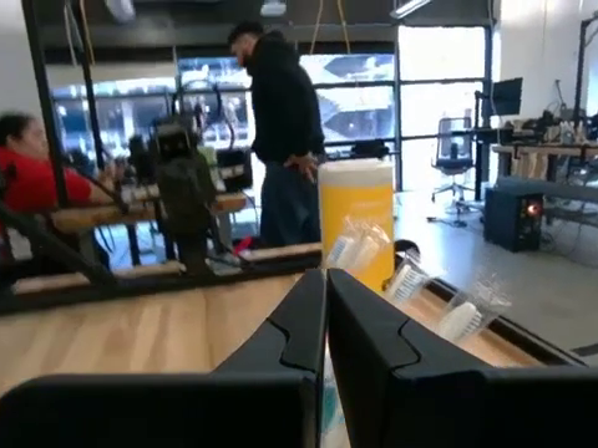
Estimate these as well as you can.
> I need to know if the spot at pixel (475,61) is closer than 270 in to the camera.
Yes
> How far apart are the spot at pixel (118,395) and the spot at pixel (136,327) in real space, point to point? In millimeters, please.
~599 mm
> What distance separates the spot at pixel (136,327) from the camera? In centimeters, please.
Maybe 57.7 cm.
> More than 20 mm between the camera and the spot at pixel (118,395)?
Yes
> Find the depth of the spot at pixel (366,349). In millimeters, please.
69 mm from the camera.
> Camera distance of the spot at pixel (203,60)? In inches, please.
The depth is 155.8 in.
